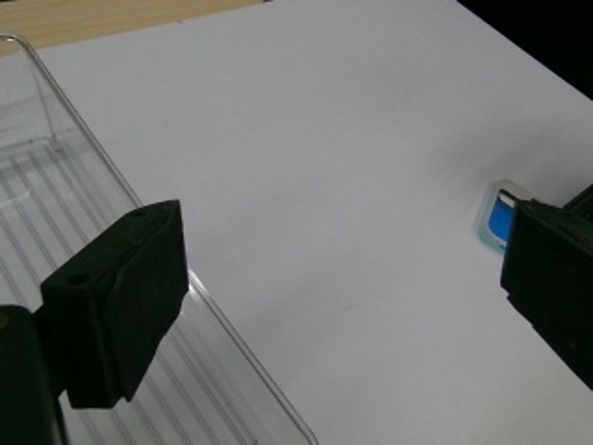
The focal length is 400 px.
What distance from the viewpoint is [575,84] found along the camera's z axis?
23.02 inches

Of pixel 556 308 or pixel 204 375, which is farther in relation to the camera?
pixel 204 375

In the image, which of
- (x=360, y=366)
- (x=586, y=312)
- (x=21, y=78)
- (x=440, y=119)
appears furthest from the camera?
(x=440, y=119)

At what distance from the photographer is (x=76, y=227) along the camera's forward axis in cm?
24.1

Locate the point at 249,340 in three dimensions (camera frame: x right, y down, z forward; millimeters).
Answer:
(-26, 66, 228)

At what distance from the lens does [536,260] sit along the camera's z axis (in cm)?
8.7

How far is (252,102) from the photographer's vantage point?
1.113 ft

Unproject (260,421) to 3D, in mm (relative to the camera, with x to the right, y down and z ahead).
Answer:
(-18, 102, 206)

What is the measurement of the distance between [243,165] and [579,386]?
0.908 ft

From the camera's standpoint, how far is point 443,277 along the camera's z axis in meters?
0.28

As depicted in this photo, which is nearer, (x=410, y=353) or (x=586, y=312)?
(x=586, y=312)

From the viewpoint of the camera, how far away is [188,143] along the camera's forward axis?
29.8 centimetres

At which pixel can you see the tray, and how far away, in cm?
[12, 204], 24.0 cm

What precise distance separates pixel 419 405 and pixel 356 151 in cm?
19.8

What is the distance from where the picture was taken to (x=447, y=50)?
47.0cm

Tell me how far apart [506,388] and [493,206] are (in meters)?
0.15

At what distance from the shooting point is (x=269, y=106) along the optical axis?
341mm

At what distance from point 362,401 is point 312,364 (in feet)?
0.11
